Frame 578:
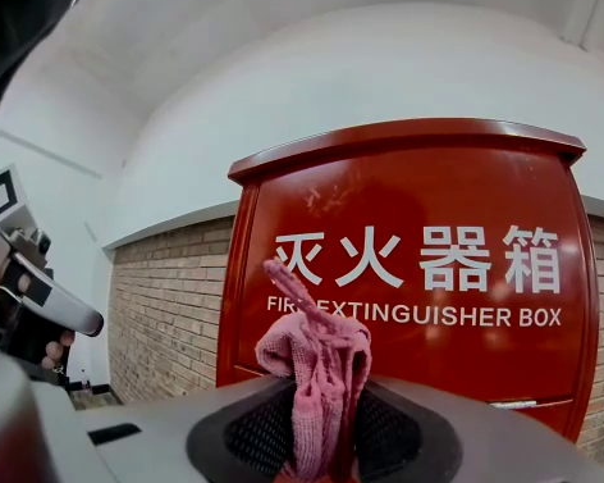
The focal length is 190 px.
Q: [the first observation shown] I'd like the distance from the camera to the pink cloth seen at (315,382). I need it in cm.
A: 7.0
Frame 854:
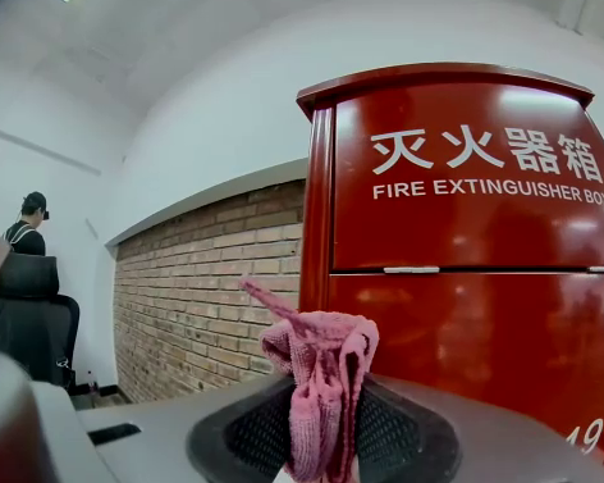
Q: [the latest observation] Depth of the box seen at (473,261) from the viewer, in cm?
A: 9.8
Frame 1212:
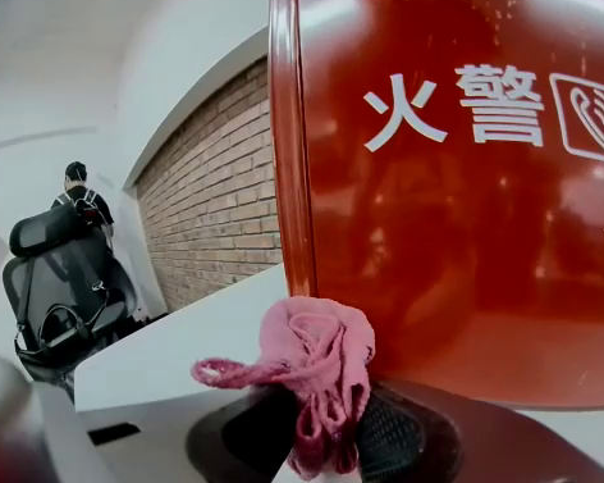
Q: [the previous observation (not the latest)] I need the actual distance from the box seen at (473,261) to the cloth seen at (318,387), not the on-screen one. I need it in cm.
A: 12.2
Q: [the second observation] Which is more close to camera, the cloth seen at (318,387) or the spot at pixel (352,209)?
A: cloth seen at (318,387)
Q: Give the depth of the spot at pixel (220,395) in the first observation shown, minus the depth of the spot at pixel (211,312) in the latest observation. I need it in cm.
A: -21.8
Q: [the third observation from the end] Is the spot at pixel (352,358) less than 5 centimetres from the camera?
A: No.
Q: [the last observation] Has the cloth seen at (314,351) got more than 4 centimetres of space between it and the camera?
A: Yes.
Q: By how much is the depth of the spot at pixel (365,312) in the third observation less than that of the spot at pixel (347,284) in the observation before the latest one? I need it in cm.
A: 3.8
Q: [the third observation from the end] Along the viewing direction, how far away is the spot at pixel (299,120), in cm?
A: 64.1
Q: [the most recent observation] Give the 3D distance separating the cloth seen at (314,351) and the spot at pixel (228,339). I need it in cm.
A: 16.1
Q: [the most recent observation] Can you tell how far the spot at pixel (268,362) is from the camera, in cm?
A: 8.2
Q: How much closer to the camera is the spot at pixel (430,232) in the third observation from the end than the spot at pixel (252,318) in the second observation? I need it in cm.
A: 54.1
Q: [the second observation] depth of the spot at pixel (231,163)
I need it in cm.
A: 70.7
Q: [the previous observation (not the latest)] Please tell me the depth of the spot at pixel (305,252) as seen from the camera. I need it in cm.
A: 15.7
